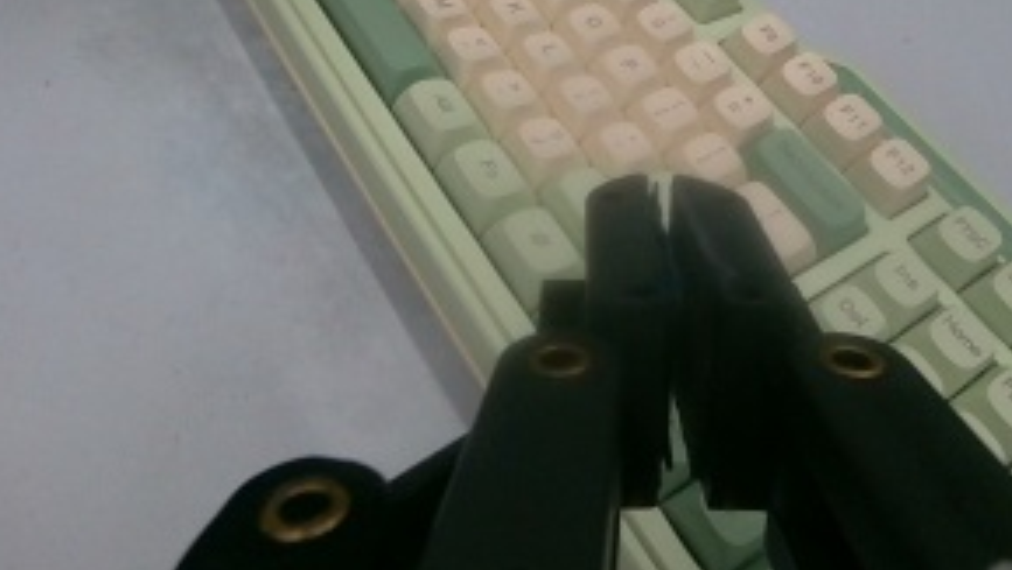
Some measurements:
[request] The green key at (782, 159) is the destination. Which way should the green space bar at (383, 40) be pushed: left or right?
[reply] right
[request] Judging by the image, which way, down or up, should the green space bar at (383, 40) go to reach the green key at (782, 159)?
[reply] down
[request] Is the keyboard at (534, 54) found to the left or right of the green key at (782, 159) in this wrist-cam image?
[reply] left
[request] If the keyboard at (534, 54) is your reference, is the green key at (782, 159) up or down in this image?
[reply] down
